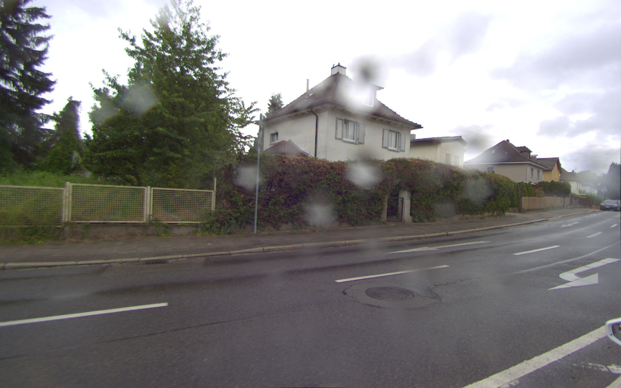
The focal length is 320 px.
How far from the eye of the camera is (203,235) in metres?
9.22

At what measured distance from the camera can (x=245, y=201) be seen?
420 inches

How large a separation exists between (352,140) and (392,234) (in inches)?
436

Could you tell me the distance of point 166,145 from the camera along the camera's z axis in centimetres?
1090

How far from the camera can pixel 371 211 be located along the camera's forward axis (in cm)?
1362

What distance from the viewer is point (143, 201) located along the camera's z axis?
955 cm

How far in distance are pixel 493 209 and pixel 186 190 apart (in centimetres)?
1905

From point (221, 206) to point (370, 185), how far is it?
607 cm

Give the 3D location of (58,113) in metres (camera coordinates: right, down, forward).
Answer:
(-22.15, -6.90, 27.75)

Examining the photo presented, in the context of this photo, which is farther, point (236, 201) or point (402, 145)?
point (402, 145)

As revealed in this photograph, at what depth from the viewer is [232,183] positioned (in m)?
10.5

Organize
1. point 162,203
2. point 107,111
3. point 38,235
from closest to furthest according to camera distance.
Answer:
point 38,235
point 107,111
point 162,203

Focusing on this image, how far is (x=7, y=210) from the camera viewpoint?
26.8ft

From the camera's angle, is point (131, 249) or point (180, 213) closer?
point (131, 249)

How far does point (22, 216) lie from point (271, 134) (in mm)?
17742

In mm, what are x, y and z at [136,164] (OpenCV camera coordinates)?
(-6575, -1132, 11912)

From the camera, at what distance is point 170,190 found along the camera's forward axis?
11864 millimetres

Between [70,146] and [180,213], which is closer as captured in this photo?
[180,213]

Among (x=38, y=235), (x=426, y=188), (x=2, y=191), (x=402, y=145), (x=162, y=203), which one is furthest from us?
(x=402, y=145)

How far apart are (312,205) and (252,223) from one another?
2.61m

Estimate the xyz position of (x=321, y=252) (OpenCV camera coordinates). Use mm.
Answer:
(338, 2064, 12202)

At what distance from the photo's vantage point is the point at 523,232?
1235cm

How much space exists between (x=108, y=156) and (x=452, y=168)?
51.1 feet
